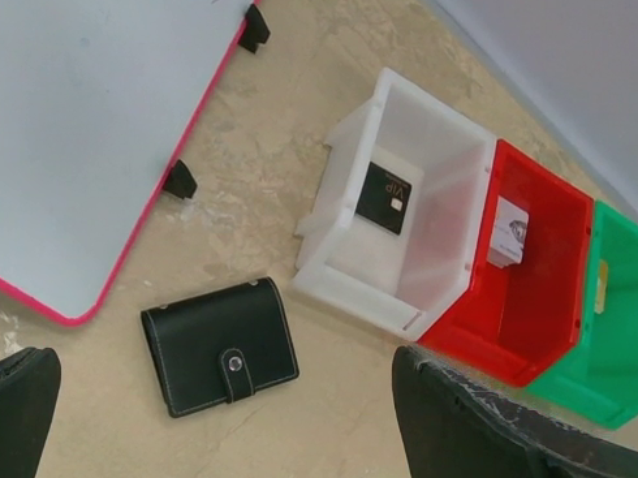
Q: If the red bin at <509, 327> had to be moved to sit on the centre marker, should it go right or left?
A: Left
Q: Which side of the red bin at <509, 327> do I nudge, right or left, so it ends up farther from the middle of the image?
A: Left
